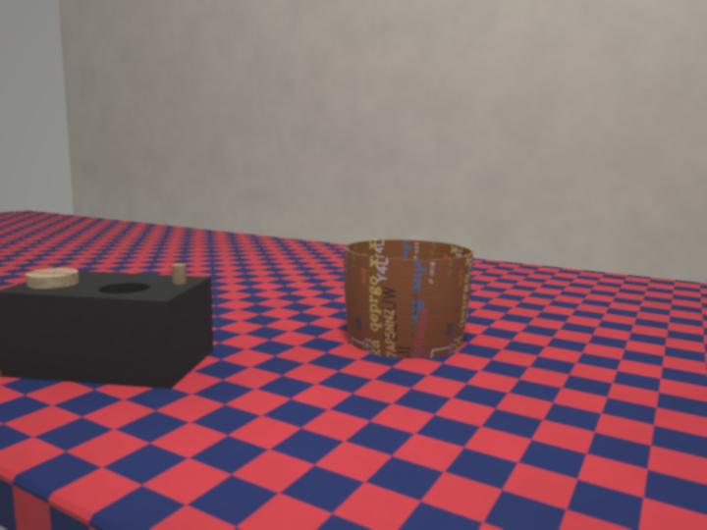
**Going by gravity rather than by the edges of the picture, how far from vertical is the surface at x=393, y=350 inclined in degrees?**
9 degrees

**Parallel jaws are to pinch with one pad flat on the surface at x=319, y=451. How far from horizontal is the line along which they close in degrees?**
90 degrees

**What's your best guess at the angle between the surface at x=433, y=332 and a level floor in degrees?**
84 degrees

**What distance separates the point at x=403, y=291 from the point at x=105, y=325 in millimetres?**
183 mm

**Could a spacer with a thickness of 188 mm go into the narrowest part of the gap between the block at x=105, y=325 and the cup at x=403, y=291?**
No

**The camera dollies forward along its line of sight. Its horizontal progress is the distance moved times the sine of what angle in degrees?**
79 degrees

